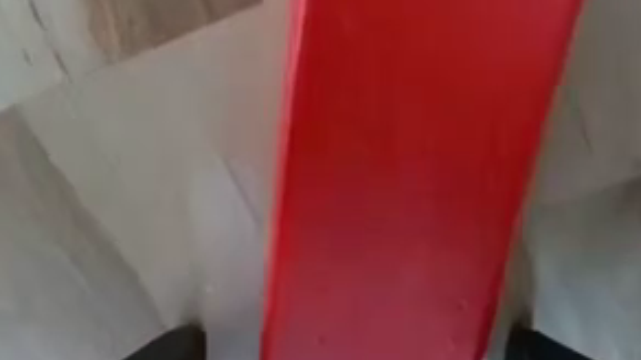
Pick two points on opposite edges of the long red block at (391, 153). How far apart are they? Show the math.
Physical span ~ 2.7 cm
Edges: (281, 143), (534, 168)
Span in the image = sqrt((534 - 281)**2 + (168 - 143)**2) = 254 px
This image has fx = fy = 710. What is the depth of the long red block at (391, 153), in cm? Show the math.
Depth = focal length * physical span / span in the image = 710 * 2.7 / 254 = 7.5 cm
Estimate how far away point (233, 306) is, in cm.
10.0
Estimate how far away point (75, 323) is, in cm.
10.1
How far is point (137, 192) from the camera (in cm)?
9.1
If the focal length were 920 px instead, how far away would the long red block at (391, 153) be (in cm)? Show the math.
Depth = focal length * physical span / span in the image = 920 * 2.7 / 254 = 9.8 cm
